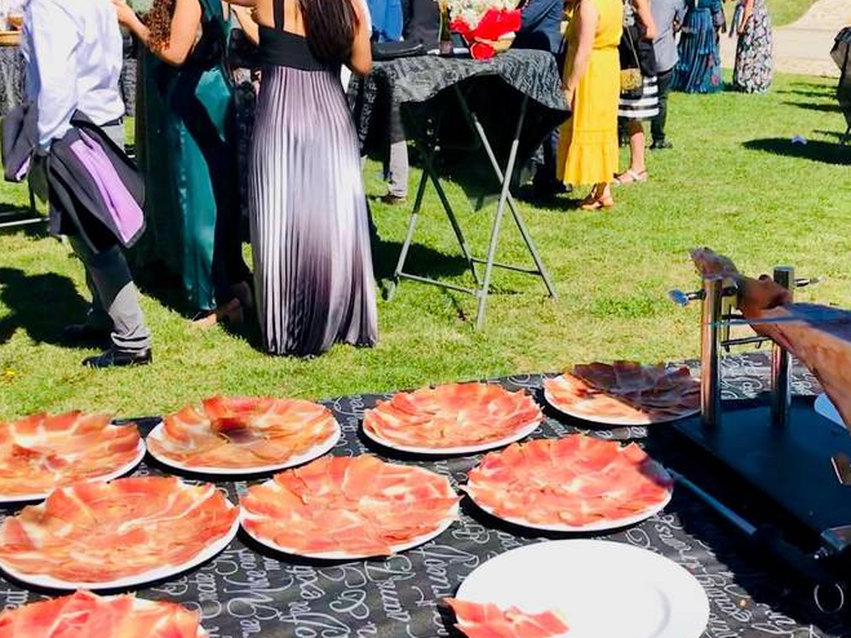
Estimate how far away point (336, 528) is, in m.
1.716
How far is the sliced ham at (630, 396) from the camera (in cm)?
234.8
